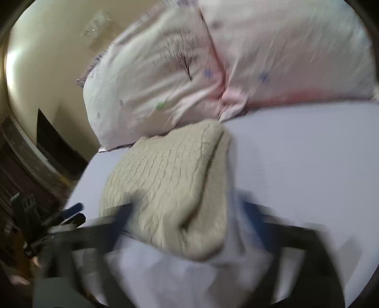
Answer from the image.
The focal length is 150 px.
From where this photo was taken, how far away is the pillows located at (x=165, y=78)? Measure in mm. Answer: Approximately 298 mm.
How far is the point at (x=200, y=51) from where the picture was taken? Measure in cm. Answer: Approximately 26.1 cm.
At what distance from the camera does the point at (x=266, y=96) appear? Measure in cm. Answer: Approximately 26.0 cm.
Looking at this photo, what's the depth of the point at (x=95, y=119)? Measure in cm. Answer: Approximately 43.8 cm.
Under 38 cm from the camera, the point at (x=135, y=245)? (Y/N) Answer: Y.
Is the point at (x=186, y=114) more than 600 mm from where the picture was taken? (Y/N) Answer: N.
